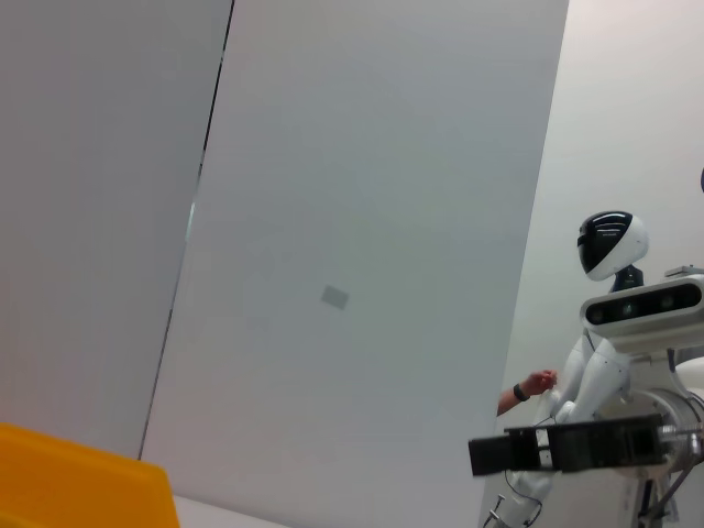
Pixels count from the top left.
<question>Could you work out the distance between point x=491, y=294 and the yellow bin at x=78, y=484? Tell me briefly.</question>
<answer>approx 0.460 m</answer>
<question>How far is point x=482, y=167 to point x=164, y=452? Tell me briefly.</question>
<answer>Approximately 0.498 m.</answer>
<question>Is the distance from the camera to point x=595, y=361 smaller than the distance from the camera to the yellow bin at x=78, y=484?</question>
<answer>no</answer>
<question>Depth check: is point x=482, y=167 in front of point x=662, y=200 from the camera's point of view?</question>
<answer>yes</answer>
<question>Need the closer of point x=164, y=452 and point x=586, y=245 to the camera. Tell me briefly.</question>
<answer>It looks like point x=164, y=452 is nearer.</answer>
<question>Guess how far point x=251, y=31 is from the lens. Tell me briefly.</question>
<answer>0.818 m or so.</answer>
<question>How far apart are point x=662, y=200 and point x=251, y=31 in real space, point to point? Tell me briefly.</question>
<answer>My estimate is 1.999 m.</answer>
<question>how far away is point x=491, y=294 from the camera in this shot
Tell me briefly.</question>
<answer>Point x=491, y=294 sits about 0.747 m away.</answer>
